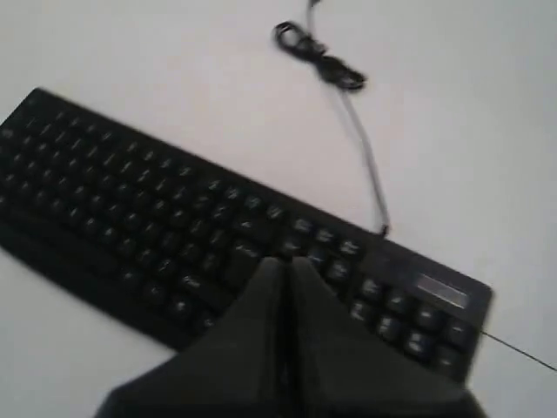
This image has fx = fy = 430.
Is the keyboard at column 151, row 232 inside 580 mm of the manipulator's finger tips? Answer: Yes
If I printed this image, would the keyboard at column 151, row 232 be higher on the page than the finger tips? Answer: Yes
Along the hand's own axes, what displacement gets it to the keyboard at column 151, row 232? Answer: Left by 98 mm, then down by 75 mm, then forward by 204 mm
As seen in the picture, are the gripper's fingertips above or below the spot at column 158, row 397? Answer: Above
